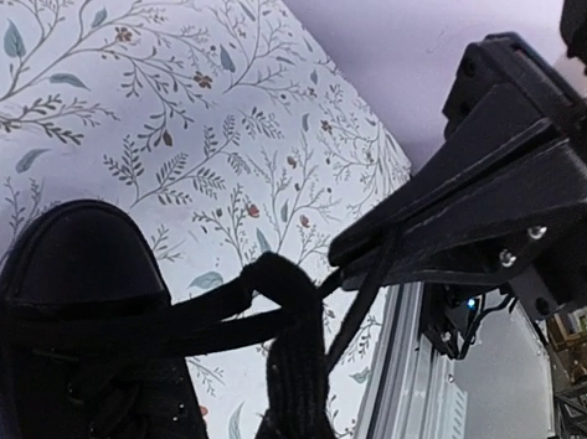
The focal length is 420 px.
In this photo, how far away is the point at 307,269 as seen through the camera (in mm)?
322

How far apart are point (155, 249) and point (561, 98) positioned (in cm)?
21.0

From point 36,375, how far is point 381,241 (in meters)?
0.129

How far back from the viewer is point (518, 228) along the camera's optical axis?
0.356 feet

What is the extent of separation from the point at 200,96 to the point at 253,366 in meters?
0.202

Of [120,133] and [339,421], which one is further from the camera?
[339,421]

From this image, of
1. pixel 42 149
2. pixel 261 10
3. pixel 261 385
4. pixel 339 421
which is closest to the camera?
pixel 42 149

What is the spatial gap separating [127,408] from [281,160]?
25.5cm

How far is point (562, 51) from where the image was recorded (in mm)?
482

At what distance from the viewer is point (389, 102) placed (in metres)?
0.597

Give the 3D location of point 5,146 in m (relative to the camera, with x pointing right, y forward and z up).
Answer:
(-0.149, 0.183, 0.037)

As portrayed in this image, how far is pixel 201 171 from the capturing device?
0.283 m

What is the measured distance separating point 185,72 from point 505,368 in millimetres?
592

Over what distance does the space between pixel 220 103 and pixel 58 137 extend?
0.146 meters

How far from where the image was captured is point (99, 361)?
0.443 feet

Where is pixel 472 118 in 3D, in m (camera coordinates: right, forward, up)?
(0.055, 0.121, 0.031)

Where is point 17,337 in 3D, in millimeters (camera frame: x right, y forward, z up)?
(-99, 127, -43)

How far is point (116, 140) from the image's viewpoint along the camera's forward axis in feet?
0.787

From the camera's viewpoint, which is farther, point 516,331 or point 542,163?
point 516,331

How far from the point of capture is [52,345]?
0.129m

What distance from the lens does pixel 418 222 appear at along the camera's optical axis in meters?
0.115

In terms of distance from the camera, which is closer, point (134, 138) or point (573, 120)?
point (573, 120)

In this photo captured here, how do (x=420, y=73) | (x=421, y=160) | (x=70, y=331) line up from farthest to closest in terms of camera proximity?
(x=421, y=160)
(x=420, y=73)
(x=70, y=331)
